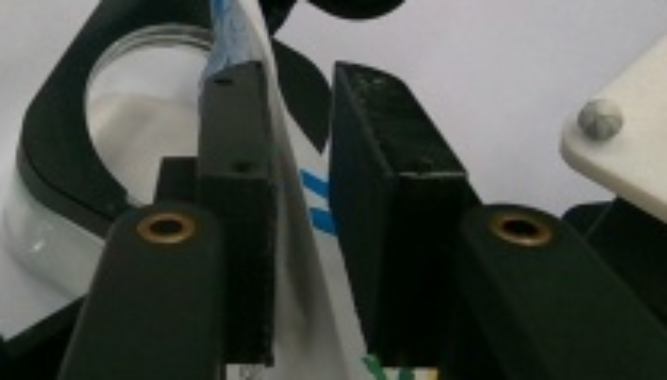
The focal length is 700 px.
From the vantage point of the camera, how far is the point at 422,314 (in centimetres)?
8.9

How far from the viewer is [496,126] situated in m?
0.347

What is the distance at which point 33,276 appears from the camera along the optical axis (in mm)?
222

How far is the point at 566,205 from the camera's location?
0.348 m

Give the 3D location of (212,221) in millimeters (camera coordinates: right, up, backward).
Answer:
(-13, -3, -73)

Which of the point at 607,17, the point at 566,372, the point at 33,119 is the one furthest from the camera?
the point at 607,17

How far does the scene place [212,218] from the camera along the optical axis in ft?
0.243

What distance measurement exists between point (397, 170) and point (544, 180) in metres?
0.281

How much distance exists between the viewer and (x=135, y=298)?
0.062m

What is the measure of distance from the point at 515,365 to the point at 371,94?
0.045m

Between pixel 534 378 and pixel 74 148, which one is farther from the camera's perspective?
pixel 74 148

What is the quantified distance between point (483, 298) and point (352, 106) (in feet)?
0.116

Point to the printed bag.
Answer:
(288, 209)

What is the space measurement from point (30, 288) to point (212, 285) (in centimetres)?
18.0

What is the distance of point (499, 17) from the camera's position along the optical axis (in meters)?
0.379

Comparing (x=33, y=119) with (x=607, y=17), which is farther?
(x=607, y=17)

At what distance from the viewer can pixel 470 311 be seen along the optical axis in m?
0.079

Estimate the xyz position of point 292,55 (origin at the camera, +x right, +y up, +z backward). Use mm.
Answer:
(-12, 39, -200)
